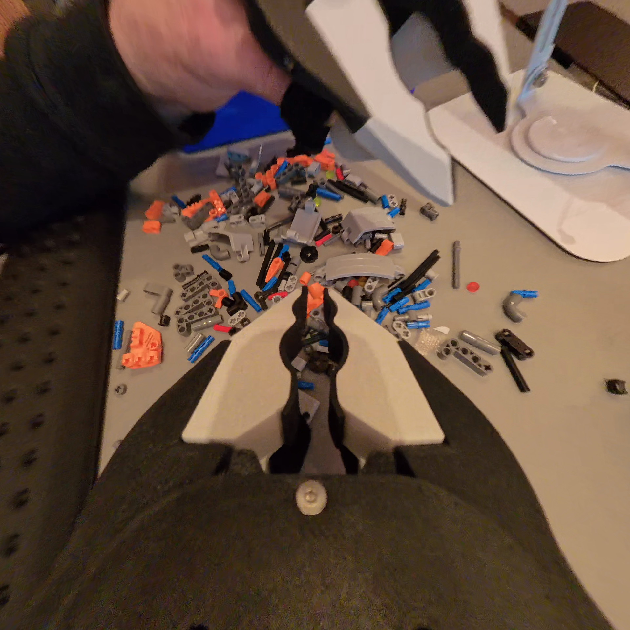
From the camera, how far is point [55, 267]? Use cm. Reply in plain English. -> Close to 22.3 centimetres.
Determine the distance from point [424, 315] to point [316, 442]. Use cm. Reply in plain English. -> approx 11.5 centimetres
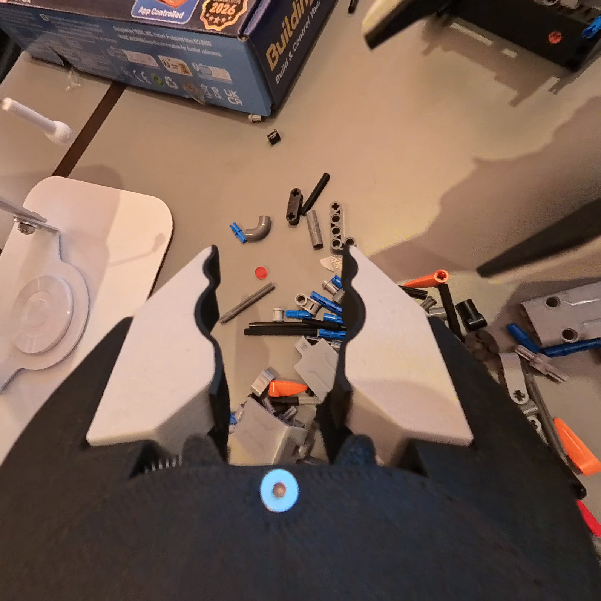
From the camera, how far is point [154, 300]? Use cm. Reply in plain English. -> Close to 9.5 centimetres.
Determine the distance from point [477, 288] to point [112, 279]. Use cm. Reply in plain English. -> approx 24.6 centimetres
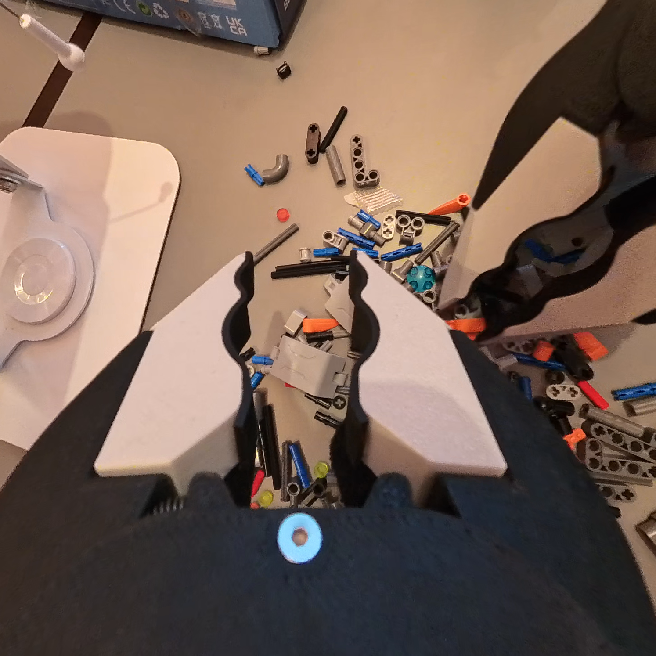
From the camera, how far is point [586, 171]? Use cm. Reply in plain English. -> Close to 11.4 centimetres.
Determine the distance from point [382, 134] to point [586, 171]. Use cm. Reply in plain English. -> approx 13.1 centimetres
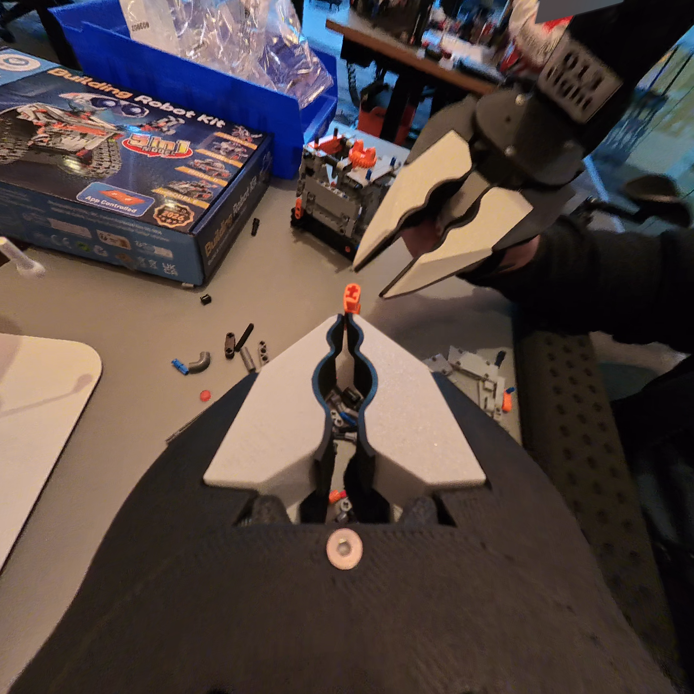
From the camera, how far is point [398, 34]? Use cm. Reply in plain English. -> Close to 124.2 centimetres.
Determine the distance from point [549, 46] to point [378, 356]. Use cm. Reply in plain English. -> approx 169.8 centimetres
